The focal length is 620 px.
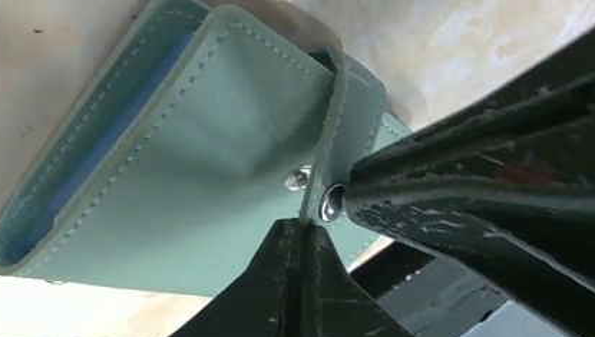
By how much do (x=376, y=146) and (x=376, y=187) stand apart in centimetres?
3.1

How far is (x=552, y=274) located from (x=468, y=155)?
1.46 inches

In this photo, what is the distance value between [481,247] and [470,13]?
0.261 feet

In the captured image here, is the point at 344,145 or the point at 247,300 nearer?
the point at 247,300

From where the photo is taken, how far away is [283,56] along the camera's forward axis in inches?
4.99

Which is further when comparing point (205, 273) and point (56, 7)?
point (205, 273)

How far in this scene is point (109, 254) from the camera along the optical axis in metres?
0.136

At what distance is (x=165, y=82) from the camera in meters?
0.117

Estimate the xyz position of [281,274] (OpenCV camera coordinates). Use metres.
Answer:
(-0.003, 0.018, 0.107)

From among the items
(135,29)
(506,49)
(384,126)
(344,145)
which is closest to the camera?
(135,29)

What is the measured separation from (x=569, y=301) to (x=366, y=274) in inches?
5.79

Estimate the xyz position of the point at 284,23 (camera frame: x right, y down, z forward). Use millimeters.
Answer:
(-3, -34, 146)

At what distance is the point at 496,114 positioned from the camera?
11.0 cm

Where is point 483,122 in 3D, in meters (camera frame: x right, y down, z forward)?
(0.034, -0.008, 0.112)

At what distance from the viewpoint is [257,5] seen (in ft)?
0.452

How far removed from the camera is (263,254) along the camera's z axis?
11.9cm

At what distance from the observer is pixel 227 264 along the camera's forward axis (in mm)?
163

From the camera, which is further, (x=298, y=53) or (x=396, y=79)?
(x=396, y=79)

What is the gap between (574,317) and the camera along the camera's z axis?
0.408ft

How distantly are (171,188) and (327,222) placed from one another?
0.038 metres

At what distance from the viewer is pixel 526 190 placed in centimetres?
9.6

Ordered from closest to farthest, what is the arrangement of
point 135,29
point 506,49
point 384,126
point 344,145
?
point 135,29
point 344,145
point 384,126
point 506,49

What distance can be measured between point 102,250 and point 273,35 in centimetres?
5.9
